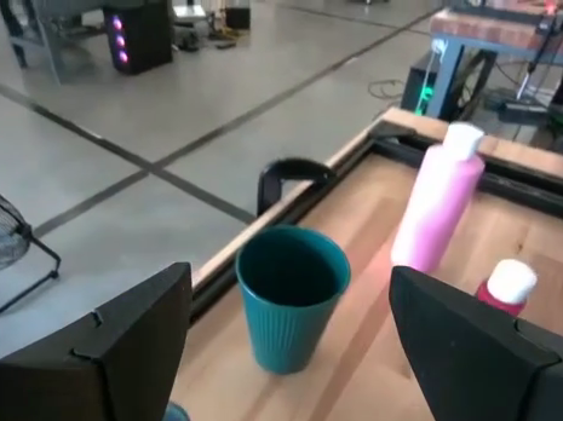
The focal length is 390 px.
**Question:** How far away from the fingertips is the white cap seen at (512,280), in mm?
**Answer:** About 257 mm

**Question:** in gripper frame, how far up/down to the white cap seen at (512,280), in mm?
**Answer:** 85 mm down

